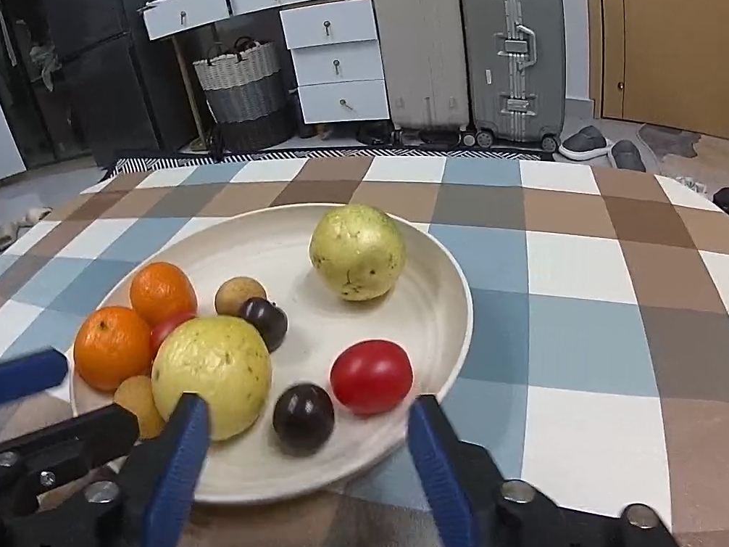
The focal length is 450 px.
Jaw opening for the dark plum located at 303,418?
around 0.9 inches
Please report the distance between the lens and the dark plum located at 303,418.
around 6.4 inches
